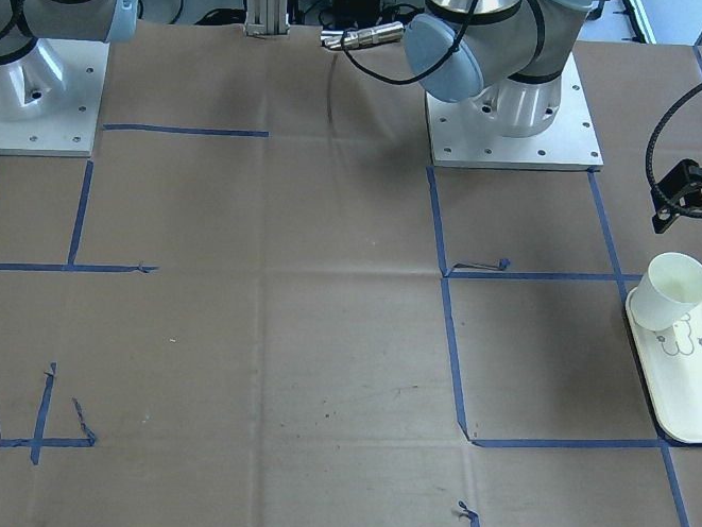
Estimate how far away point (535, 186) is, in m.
1.07
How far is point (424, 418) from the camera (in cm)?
87.6
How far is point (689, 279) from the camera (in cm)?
92.1
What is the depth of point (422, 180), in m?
1.06
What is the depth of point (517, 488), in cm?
84.1
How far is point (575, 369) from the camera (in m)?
0.92
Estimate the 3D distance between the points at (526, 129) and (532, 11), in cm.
20.6
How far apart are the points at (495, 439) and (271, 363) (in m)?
0.28
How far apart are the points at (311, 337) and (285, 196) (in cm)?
22.7
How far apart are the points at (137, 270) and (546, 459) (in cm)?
55.9
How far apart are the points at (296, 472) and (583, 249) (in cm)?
50.8
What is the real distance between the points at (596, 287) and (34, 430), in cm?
73.0
